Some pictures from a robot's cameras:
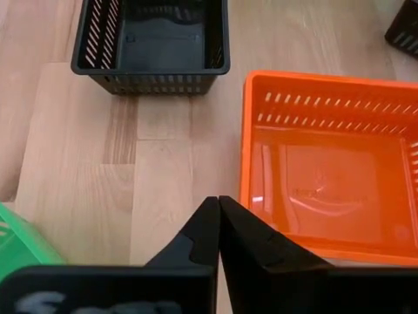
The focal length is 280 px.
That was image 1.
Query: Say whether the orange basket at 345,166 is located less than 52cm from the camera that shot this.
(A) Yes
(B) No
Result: A
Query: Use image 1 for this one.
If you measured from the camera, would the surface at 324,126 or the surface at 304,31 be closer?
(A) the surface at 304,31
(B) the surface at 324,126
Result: B
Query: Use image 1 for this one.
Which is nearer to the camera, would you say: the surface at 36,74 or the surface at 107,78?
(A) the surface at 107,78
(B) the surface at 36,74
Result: A
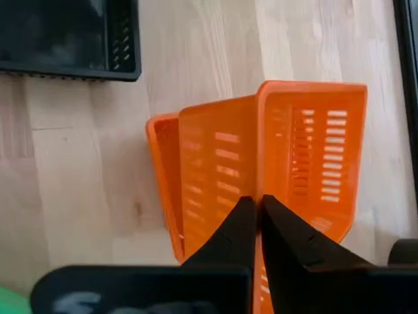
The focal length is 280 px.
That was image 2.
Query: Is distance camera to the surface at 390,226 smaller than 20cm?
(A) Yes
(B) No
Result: B
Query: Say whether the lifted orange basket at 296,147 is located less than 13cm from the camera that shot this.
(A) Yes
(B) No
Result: B
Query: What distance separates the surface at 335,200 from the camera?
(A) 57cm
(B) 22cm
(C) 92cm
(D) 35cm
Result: B
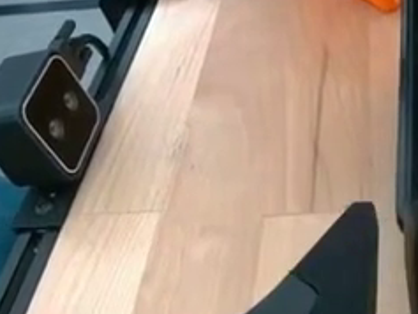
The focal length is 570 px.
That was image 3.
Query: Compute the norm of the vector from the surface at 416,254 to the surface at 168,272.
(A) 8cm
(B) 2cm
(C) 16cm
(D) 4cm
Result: C
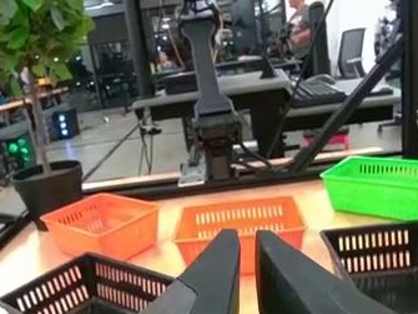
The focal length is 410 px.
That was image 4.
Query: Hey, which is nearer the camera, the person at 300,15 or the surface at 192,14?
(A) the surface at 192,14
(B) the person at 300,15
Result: A
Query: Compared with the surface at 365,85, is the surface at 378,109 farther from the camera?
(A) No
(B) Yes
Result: B
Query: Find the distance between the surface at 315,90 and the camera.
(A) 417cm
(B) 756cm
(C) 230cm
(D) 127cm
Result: D
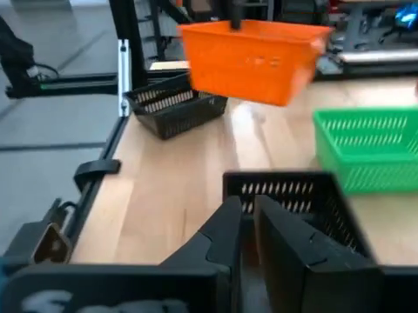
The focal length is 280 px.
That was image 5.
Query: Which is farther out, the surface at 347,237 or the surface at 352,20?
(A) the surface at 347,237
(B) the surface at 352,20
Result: B
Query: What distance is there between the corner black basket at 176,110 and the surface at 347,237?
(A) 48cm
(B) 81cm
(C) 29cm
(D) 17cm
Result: C
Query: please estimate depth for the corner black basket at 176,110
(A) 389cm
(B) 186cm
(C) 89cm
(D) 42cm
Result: D
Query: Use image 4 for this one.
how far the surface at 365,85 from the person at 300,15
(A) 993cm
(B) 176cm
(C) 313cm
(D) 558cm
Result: C
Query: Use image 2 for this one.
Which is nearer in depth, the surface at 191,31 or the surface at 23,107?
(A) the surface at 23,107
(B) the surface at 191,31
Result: A
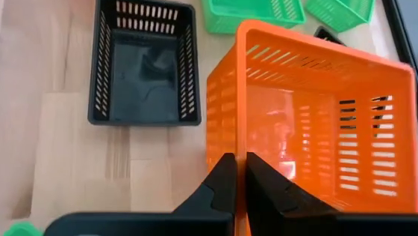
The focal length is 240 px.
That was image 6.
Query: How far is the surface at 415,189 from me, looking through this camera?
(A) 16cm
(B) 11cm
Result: A
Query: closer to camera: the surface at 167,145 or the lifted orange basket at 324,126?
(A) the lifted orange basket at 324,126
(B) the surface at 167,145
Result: A
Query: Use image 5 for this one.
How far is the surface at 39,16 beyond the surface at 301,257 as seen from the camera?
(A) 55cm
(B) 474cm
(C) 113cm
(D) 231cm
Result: B
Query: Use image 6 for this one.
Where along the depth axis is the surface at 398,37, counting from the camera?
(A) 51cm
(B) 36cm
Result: A
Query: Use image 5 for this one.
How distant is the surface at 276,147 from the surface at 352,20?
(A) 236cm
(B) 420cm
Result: A
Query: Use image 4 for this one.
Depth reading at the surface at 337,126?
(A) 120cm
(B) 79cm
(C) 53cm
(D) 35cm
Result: B
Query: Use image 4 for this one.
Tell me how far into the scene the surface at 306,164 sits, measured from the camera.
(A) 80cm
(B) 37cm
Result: A
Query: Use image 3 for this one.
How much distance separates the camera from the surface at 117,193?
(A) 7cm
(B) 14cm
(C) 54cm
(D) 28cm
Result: D
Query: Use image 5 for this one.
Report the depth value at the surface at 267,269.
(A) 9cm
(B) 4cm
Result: A
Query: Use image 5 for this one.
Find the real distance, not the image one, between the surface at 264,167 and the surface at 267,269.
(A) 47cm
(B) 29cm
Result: B
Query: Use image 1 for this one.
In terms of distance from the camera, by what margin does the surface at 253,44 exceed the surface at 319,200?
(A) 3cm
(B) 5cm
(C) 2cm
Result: B
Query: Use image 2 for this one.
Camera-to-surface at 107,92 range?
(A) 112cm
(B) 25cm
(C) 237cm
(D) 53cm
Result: B
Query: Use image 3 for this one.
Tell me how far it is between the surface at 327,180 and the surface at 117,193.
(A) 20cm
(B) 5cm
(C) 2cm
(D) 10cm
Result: D
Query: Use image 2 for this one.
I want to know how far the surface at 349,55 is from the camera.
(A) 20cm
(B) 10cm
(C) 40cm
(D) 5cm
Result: C
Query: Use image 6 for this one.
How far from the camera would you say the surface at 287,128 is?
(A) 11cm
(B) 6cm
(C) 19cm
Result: C
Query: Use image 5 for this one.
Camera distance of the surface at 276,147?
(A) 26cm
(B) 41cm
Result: B
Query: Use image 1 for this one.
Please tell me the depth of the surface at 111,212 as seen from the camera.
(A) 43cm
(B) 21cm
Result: B
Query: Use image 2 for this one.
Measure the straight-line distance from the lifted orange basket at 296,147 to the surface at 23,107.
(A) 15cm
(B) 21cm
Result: B
